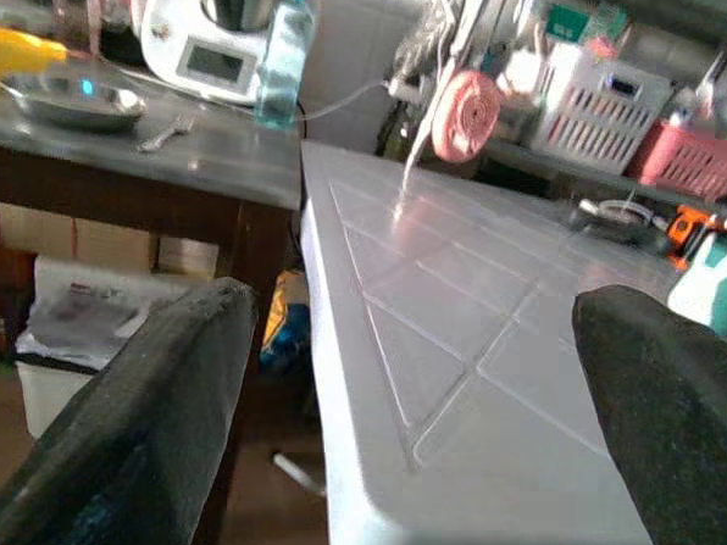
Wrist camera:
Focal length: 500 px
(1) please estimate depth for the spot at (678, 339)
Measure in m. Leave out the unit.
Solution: 0.075
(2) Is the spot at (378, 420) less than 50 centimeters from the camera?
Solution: yes
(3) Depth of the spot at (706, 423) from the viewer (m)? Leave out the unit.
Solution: 0.064
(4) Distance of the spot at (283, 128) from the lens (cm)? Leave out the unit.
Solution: 87.3
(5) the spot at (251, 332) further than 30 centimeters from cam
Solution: no
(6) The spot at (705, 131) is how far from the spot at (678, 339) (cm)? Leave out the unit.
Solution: 124.5
